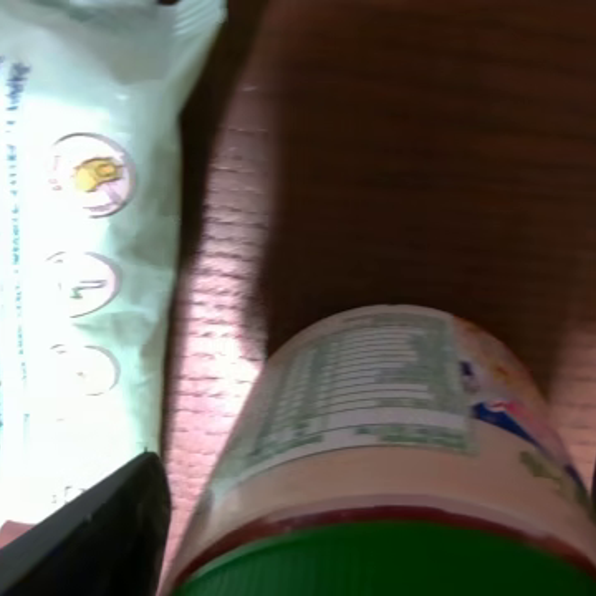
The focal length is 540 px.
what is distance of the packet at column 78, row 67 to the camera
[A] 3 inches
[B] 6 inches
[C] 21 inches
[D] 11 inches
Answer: A
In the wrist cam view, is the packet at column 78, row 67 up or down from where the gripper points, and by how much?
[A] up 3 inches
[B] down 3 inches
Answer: A
